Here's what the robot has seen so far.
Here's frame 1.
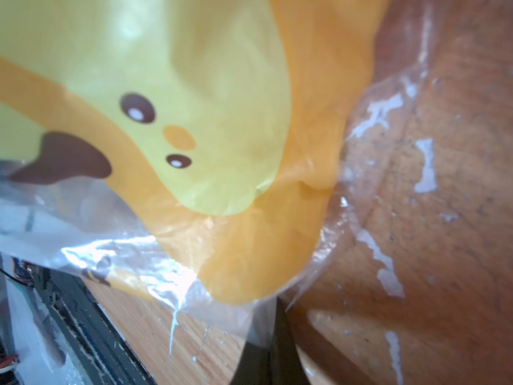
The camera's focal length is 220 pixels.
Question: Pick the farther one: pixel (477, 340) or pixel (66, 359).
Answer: Pixel (66, 359).

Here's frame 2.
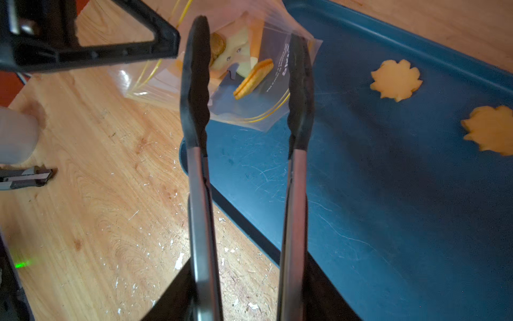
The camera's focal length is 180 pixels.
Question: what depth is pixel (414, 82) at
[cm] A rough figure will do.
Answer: 19 cm.

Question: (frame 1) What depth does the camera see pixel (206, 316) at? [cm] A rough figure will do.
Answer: 12 cm.

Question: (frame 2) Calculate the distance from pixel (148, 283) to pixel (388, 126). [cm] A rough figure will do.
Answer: 34 cm.

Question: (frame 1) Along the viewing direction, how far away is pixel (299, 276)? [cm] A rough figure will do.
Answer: 9 cm.

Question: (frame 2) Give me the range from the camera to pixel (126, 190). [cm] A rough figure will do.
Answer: 27 cm.

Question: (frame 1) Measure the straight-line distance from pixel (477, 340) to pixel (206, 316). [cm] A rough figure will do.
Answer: 11 cm.

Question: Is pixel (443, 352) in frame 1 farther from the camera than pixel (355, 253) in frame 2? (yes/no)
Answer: No.

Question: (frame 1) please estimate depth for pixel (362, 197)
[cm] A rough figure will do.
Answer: 7 cm.

